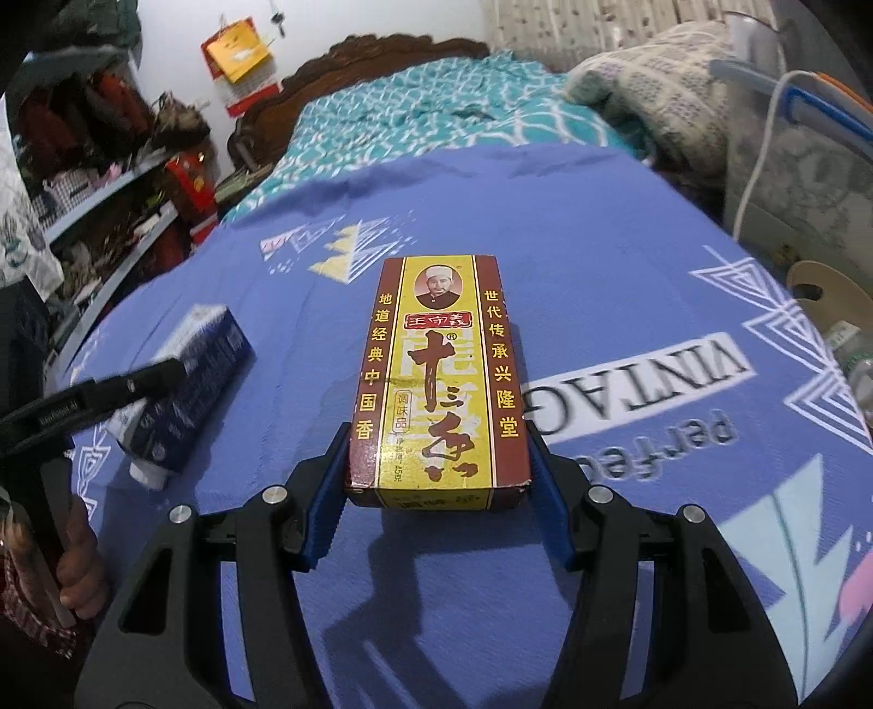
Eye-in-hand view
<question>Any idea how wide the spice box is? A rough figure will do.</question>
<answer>About 6 centimeters.</answer>
